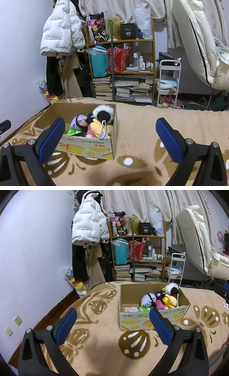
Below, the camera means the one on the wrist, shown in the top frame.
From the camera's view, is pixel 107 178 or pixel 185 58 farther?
pixel 185 58

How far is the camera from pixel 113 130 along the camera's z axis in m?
0.253

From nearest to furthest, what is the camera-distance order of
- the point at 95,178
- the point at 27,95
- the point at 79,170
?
the point at 95,178
the point at 79,170
the point at 27,95

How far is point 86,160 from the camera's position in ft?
0.914

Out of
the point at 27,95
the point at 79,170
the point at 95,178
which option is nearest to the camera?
the point at 95,178

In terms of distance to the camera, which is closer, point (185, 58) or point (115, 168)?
point (115, 168)

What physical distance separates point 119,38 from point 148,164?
1.070 metres

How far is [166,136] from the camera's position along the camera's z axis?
8.1cm

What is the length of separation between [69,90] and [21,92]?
602 millimetres

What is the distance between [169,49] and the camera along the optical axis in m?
1.075

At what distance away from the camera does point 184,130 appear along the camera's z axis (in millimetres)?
334

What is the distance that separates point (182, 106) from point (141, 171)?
1.125 m

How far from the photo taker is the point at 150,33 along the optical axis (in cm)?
85.9

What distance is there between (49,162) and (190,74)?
1.523m

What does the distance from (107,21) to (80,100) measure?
854mm

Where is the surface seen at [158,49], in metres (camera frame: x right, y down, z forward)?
(0.518, -0.498, 1.126)

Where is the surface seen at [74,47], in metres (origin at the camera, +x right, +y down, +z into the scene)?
(-0.399, -0.452, 0.955)

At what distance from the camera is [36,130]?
25.4cm

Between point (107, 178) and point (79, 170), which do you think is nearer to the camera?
point (107, 178)

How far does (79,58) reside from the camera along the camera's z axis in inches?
46.10

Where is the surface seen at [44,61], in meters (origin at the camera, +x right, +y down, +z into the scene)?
(-0.875, -0.381, 1.097)

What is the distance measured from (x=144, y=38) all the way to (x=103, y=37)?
42.8 cm

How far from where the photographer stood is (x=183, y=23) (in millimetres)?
619
